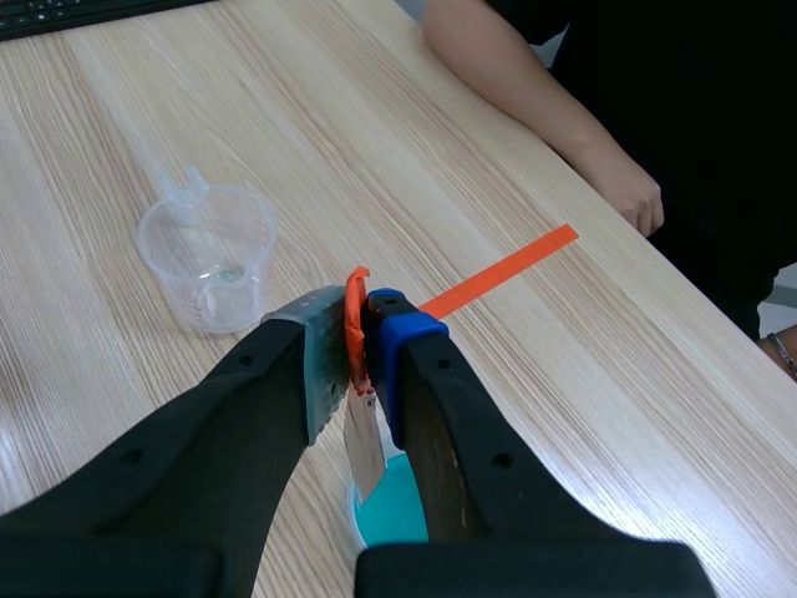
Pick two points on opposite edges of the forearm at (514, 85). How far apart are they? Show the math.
Real span ≈ 6.8 cm
Endpoints: (495, 105), (539, 61)
Apparent span = √((539 − 495)² + (105 − 61)²) = 62 px
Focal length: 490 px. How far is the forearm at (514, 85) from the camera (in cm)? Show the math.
Distance from the camera = focal length × real span ÷ apparent span = 490 × 6.8 ÷ 62 = 53.7 cm
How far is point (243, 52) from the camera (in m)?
0.57
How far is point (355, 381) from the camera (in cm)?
12.8
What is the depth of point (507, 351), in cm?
42.4
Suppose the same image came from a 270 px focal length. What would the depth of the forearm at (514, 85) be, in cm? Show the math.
Distance from the camera = focal length × real span ÷ apparent span = 270 × 6.8 ÷ 62 = 29.6 cm
